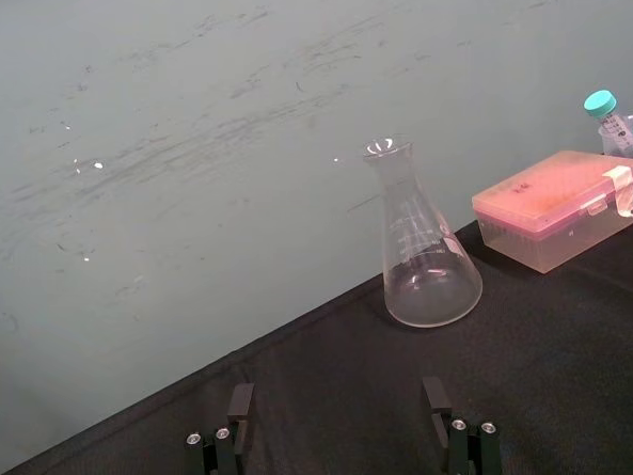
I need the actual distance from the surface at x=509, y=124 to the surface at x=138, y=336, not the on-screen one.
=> Around 26.4 in
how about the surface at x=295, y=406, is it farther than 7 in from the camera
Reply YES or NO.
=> YES
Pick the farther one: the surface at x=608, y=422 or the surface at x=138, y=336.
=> The surface at x=138, y=336
